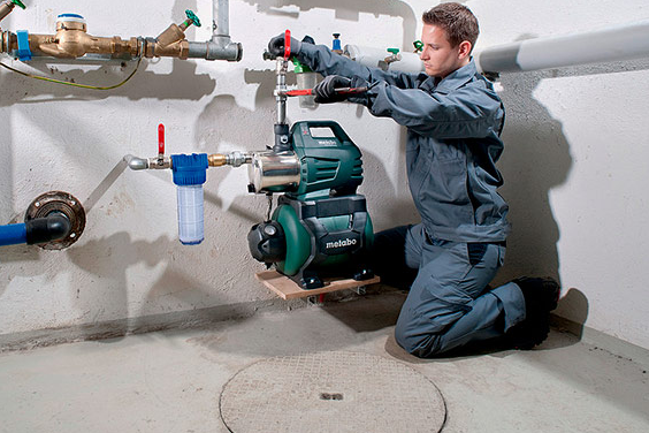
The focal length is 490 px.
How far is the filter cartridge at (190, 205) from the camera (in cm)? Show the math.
Edge pixels: (190, 154), (190, 245)
Physical span: about 27.0 cm
Span in the image = 245 - 154 = 91 px
Distance = focal length * physical span / span in the image = 490 * 27.0 / 91 = 145.4 cm
